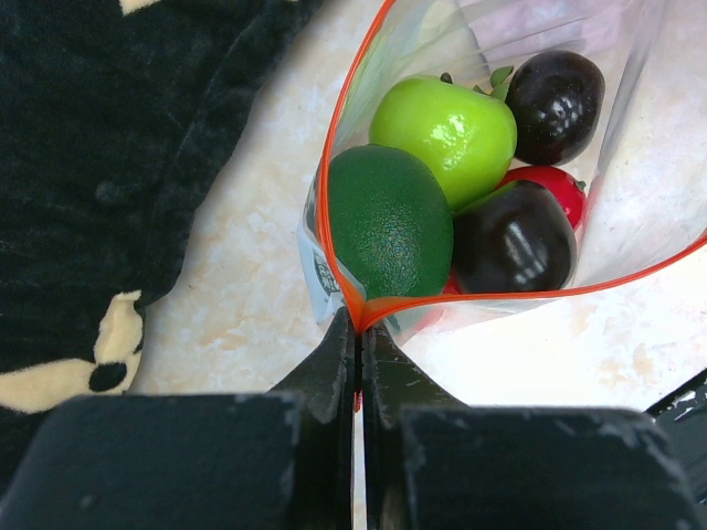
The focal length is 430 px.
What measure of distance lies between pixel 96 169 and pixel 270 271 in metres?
0.157

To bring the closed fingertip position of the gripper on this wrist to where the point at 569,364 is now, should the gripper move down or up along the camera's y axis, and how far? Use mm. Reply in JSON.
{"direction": "down", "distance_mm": 58}

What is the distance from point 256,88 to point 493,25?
19.1 cm

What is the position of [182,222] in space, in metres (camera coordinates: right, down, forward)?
(-0.142, -0.035, 0.345)

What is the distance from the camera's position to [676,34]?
31.5 centimetres

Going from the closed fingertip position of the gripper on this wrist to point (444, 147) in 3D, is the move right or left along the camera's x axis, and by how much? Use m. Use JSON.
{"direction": "right", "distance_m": 0.041}

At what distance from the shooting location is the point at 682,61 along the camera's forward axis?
0.315 m

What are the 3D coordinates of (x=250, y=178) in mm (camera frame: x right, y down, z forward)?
(-99, -79, 392)

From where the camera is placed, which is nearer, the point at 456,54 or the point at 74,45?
the point at 74,45

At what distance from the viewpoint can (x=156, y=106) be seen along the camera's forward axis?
291 millimetres

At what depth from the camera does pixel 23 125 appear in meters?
0.245

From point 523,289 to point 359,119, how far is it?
0.111m

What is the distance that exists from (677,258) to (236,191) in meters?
0.361

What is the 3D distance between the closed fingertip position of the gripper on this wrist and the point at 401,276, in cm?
2.9

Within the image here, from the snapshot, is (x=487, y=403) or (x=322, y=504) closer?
(x=322, y=504)

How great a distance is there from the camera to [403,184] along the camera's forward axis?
0.584 ft

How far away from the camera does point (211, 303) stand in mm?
401

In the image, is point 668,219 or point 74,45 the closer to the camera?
point 74,45

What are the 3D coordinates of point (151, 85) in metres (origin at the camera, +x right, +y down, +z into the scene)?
(-0.136, -0.118, 0.280)

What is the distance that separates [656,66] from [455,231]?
246 millimetres

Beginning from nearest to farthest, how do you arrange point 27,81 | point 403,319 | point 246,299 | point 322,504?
point 322,504
point 403,319
point 27,81
point 246,299

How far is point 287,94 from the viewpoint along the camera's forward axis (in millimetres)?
384

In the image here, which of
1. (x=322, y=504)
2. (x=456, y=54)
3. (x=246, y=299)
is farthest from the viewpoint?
(x=246, y=299)

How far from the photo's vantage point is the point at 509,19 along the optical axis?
33.1 cm

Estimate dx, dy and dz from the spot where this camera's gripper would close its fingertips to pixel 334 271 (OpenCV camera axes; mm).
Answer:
(-10, -17, 3)

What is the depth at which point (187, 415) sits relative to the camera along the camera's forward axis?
0.110ft

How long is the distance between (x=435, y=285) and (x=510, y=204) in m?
0.053
